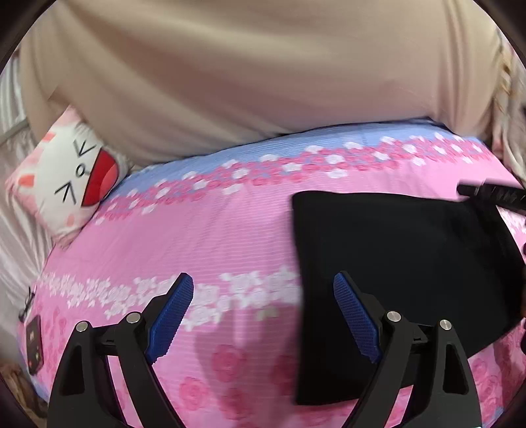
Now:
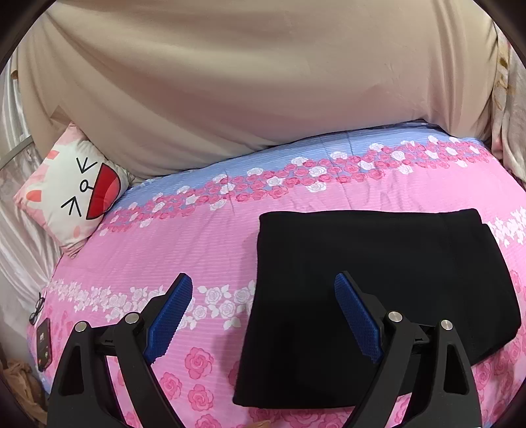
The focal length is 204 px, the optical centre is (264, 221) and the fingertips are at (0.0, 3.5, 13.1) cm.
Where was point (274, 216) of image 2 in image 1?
[310, 194]
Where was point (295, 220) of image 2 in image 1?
[332, 199]
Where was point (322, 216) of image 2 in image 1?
[355, 198]
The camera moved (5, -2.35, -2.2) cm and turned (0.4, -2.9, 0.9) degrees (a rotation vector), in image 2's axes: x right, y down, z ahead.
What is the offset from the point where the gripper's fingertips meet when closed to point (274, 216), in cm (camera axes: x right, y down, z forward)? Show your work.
In image 1: (310, 194)
Lens distortion: small
With the camera's turn undone = (310, 194) rotated by (-0.4, 2.9, -0.9) degrees = (321, 194)
Disparity in x = 321 - 274 = 47 px
Pixels from centre = 321 - 264 = 57 px
Depth = (focal length * move right - pixels from centre * move ahead) / disparity = (204 * 5 - 57 * (-2.2)) / 47 = (1020 - (-125.4)) / 47 = 1145.4 / 47 = 24.4 cm
Right of the camera = (x - centre x) * depth / focal length = (274 - 264) * 24.4 / 204 = 1.2 cm
Down from the camera = (y - centre y) * depth / focal length = (216 - 221) * 24.4 / 204 = -0.6 cm
Offset = (right, down, depth) - fingertips = (1.2, -0.6, 24.4) - (0.0, 3.5, 13.1) = (1.2, -4.1, 11.3) cm
Would closing now pinch that exact spot? no
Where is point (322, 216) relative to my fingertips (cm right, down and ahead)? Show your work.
In image 1: (355, 198)
Lens distortion: too large to triangulate
Depth by eye ≈ 23.0 cm
Right of the camera ≈ 6.7 cm
Down from the camera ≈ -0.5 cm
Offset = (right, down, depth) - fingertips = (6.7, -0.5, 23.0) - (0.0, 3.5, 13.1) = (6.7, -4.0, 9.9) cm
Would closing now pinch that exact spot? no
